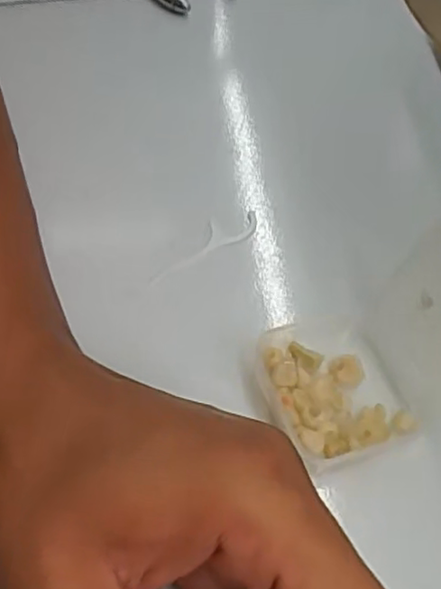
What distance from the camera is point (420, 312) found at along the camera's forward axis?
246 mm

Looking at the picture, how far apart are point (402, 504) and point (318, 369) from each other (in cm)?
5.6

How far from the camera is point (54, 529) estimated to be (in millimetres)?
164

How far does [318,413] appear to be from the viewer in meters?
0.250

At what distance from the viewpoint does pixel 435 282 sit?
0.238 meters

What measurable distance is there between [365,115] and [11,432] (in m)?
0.313

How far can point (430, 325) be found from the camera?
0.795 ft

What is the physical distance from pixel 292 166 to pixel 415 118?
3.93 inches

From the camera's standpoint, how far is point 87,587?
6.38 inches

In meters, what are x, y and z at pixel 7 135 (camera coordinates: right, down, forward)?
(-0.096, -0.072, 0.278)

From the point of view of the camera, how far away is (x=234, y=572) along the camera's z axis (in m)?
0.166

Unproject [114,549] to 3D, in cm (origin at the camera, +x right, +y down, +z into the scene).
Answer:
(-2.7, 6.5, 16.6)

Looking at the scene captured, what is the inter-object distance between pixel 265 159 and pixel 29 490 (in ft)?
1.164

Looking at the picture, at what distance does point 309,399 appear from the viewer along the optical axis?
25.2 centimetres

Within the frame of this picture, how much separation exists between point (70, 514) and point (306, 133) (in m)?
0.334

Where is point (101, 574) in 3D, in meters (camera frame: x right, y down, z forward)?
(-0.031, 0.070, 0.164)

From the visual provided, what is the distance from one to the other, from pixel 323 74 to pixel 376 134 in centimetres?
5.1

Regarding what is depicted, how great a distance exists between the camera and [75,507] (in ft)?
0.543
